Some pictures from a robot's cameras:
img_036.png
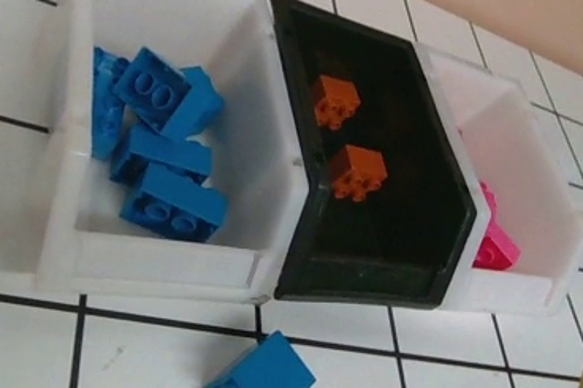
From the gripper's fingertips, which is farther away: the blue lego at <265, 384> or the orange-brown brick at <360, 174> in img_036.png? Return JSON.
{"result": "orange-brown brick"}

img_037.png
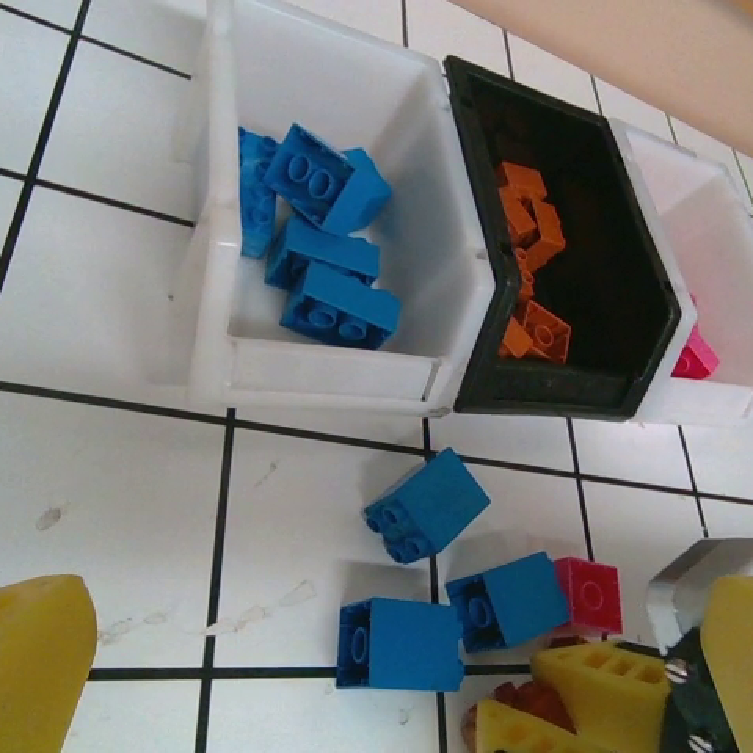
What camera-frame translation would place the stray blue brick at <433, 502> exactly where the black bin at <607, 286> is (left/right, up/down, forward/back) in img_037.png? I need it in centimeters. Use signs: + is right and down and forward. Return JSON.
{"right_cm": 10.6, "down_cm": -10.6, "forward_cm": 8.8}

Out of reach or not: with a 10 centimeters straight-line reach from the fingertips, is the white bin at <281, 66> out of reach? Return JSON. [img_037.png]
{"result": true}

